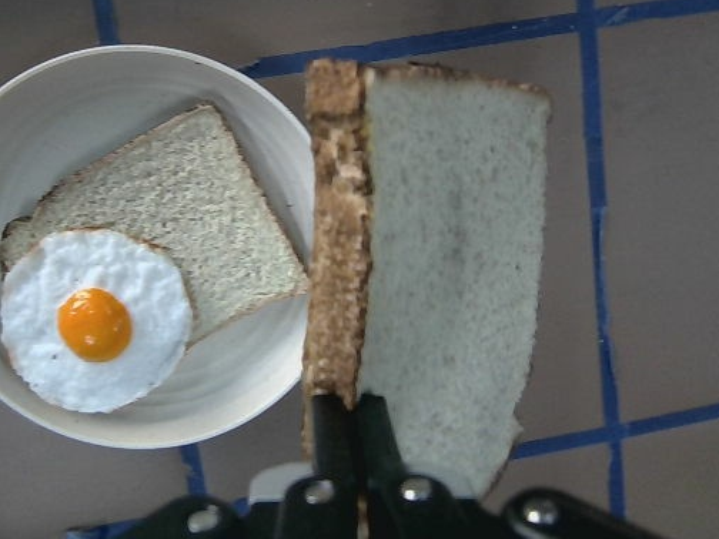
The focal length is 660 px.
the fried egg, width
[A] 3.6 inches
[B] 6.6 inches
[A]
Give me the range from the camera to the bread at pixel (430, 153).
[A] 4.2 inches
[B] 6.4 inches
[B]
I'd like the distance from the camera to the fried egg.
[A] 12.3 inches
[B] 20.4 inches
[A]
